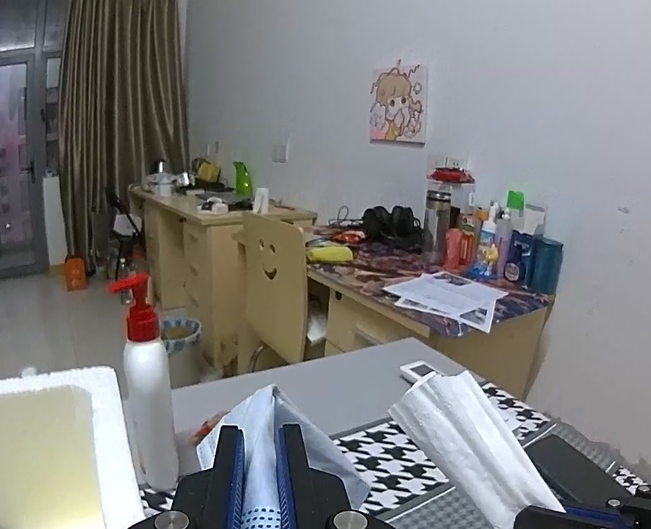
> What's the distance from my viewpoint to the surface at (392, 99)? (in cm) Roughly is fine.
154cm.
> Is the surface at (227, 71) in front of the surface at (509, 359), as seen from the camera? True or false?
False.
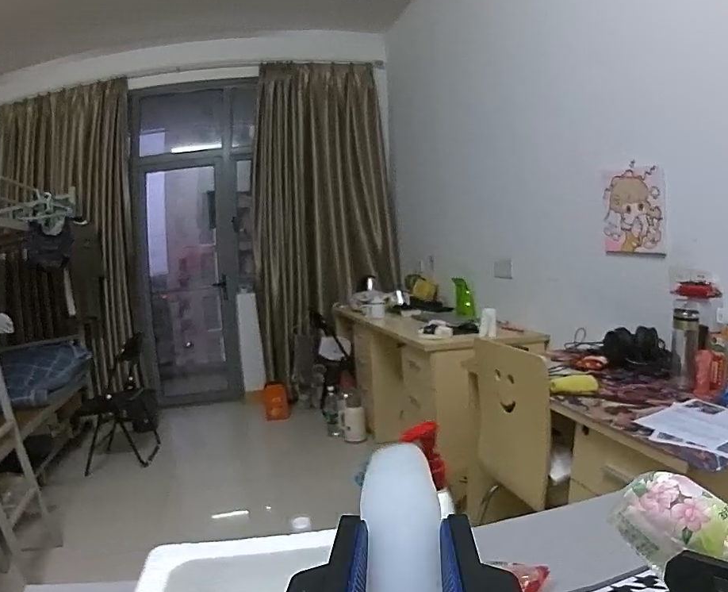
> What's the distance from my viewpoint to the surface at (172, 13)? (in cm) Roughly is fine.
299cm.
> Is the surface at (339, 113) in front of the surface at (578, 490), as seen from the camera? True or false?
False.
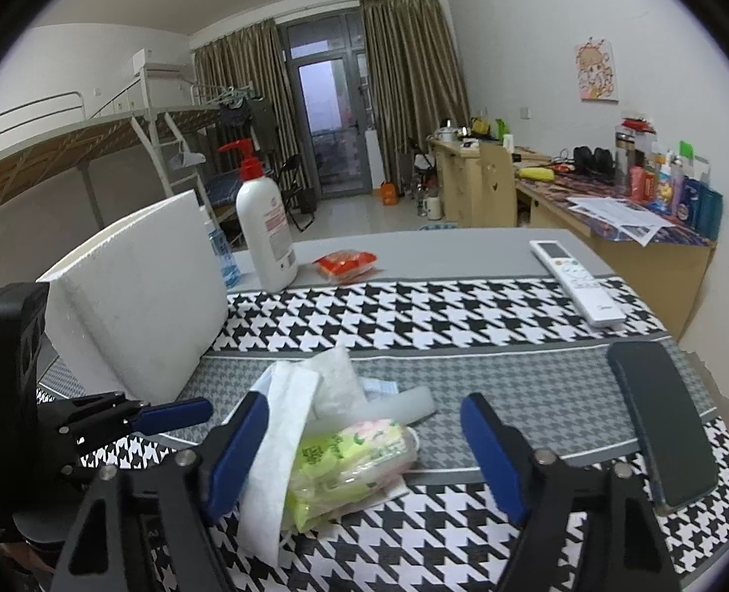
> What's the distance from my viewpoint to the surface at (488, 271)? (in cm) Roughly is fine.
34cm.
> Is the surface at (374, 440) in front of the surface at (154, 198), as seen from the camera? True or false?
True.
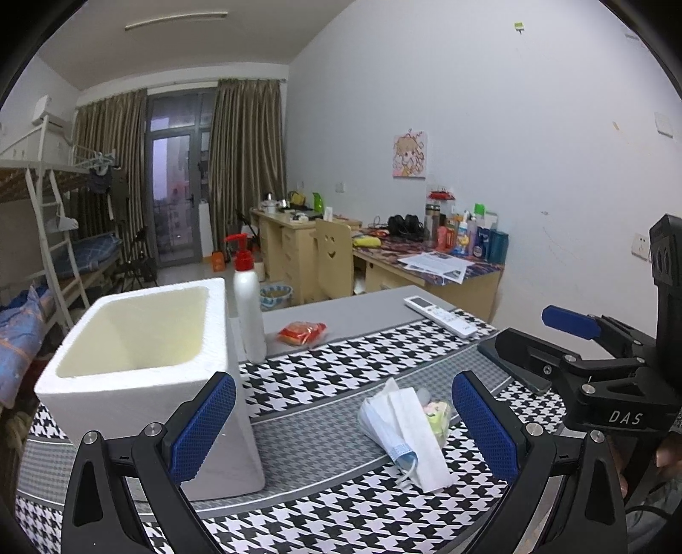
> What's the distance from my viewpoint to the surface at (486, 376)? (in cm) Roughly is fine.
36cm.
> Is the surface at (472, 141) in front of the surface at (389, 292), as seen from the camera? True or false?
False.
